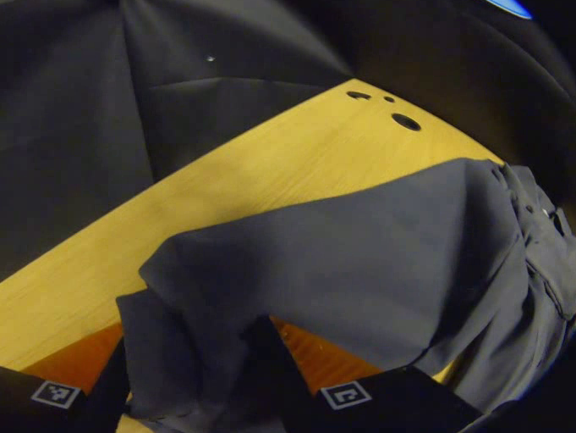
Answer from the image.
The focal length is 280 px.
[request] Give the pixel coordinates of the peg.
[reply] I can't spot any peg.
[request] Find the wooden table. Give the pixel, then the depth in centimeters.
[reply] <254, 162>, 22.8 cm
